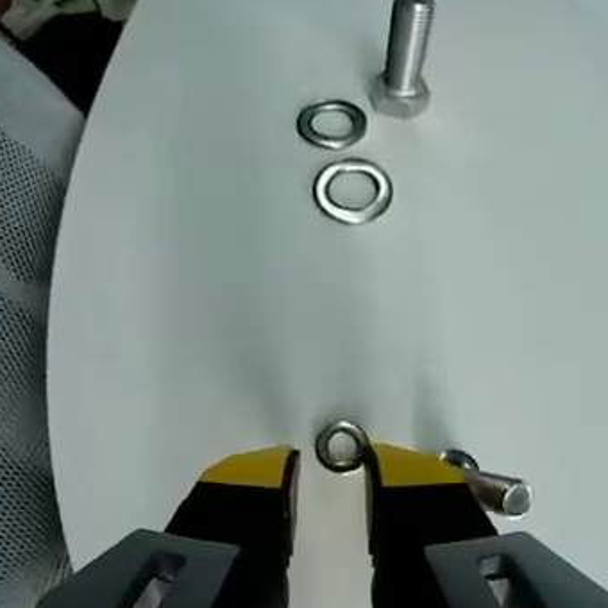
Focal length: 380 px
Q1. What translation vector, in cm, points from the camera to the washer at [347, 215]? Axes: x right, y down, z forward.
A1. (1.2, -2.6, 15.9)

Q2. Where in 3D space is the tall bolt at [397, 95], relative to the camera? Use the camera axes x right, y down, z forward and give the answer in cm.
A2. (4.0, -9.3, 17.5)

